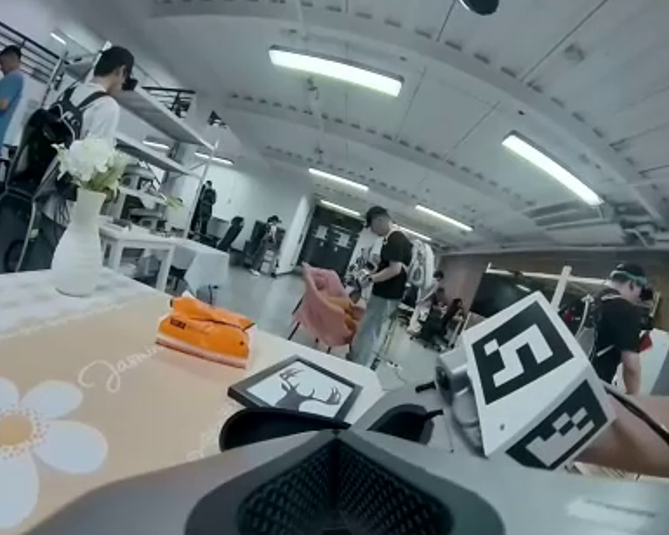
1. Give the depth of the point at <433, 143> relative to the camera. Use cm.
335.9 centimetres.
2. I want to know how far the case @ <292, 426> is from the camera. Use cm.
That's 26.0 centimetres.
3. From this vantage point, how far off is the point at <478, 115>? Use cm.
Its depth is about 241.9 centimetres.
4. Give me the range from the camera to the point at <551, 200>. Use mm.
3205 millimetres from the camera.
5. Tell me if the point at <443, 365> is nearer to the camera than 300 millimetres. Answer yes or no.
Yes.
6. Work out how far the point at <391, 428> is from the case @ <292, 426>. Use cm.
Straight line: 13.0 centimetres.
